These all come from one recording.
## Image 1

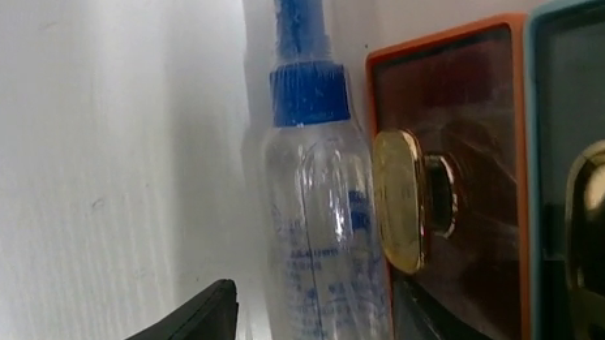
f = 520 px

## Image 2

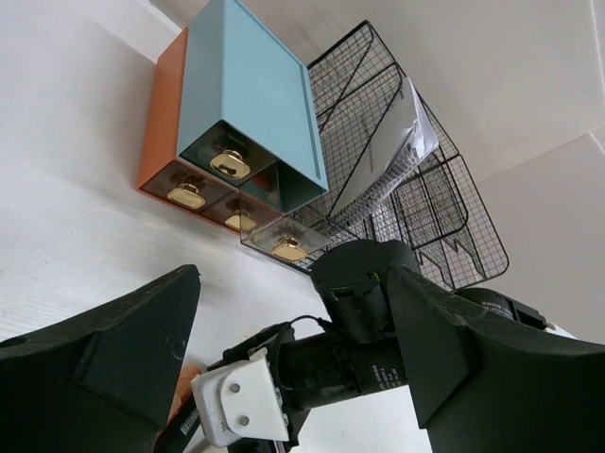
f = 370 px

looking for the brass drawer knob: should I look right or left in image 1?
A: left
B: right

B

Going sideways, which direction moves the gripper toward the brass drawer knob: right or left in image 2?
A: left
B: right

A

